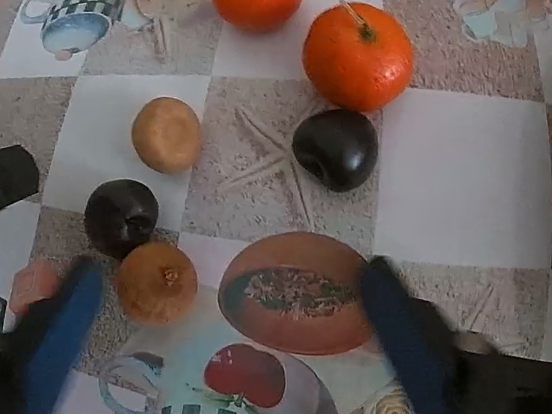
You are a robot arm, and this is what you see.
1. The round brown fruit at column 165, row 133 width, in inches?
0.9in
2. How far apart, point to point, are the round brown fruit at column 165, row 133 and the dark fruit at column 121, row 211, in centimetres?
2.9cm
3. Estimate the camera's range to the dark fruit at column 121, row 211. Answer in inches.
5.0in
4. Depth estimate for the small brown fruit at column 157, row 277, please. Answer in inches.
4.5in
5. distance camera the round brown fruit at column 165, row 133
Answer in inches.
5.1in
